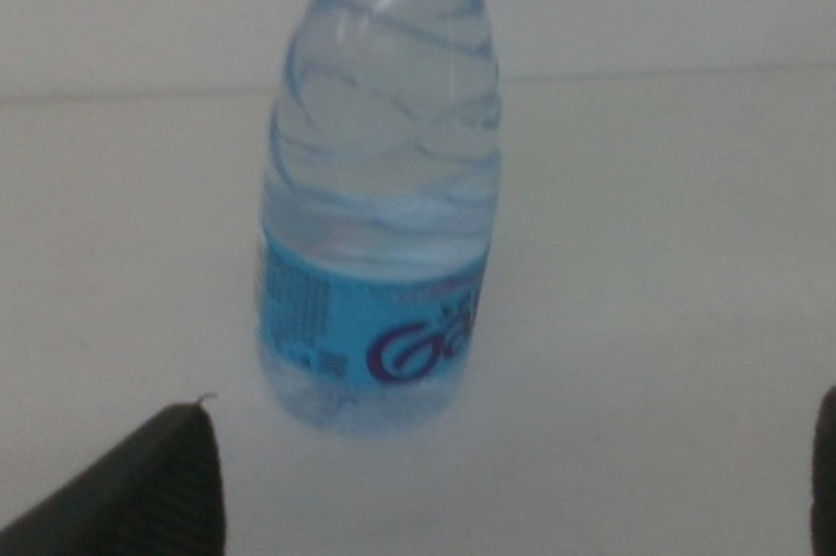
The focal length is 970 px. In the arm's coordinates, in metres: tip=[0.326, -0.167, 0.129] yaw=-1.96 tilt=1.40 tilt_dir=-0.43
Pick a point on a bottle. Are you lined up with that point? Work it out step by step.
Bottle: pixel (379, 155)
Spot straight below the gripper: below the image
Error right in the image ≈ -0.023 m
Error up in the image ≈ 0.124 m
Image right, in the arm's axes = (cos(yaw), sin(yaw)) = (cos(-1.96), sin(-1.96)) = (-0.379, -0.925)
Image up, in the arm's axes = (-sin(yaw), cos(yaw)) = (0.925, -0.379)
Move = error right × image right + error up × image up = -0.023 × (-0.379, -0.925) + 0.124 × (0.925, -0.379) = (0.123, -0.026) m
Target = tip + move = (0.326, -0.167) + (0.123, -0.026) = (0.449, -0.193) m
Length of the move = √(0.123² + (-0.026)²) = 0.126 m
Lined up (within 0.02 m)? 0.126 ≥ 0.02, so no
